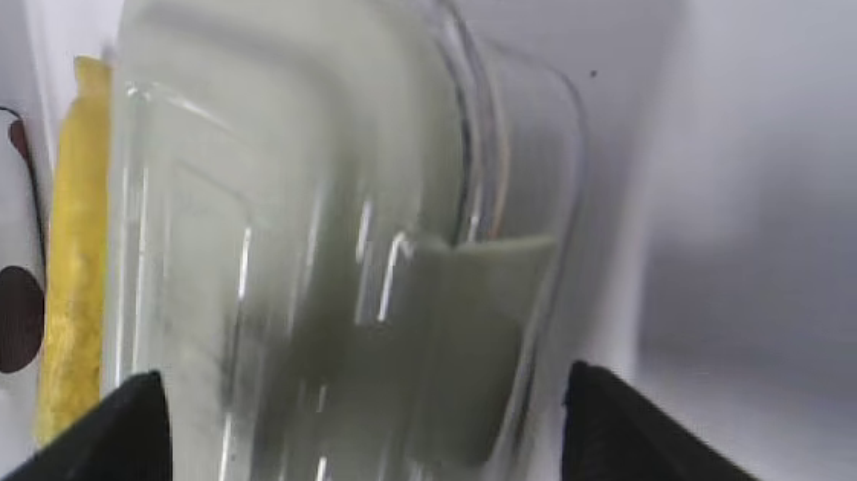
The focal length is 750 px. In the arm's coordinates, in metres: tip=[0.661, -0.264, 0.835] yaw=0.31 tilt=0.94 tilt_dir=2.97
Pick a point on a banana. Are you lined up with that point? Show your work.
Banana: at (75, 260)
Spot straight below the gripper: (364, 419)
Error right in the picture ≈ -0.181 m
Error up in the picture ≈ 0.021 m
Picture right, in the arm's axes = (cos(yaw), sin(yaw)) = (cos(0.31), sin(0.31)) = (0.952, 0.305)
Picture up, in the arm's axes = (-sin(yaw), cos(yaw)) = (-0.305, 0.952)
Move = error right × picture right + error up × picture up = -0.181 × (0.952, 0.305) + 0.021 × (-0.305, 0.952) = (-0.179, -0.035) m
New position = tip + move = (0.661, -0.264) + (-0.179, -0.035) = (0.482, -0.299) m
Distance to move = √((-0.179)² + (-0.035)²) = 0.182 m
Lined up (within 0.02 m)? 0.182 ≥ 0.02, so no
